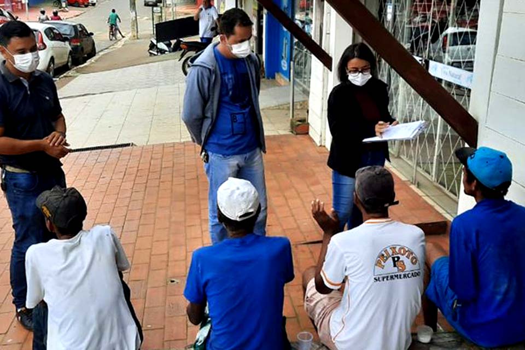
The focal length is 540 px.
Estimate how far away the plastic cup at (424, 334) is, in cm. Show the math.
Opposite edges: (425, 325), (425, 343)
Real size ≈ 9.0 cm
Size in pixels = 343 - 325 = 18 px
Distance from the camera = focal length × real size / size in pixels = 540 × 9.0 / 18 = 270.0 cm
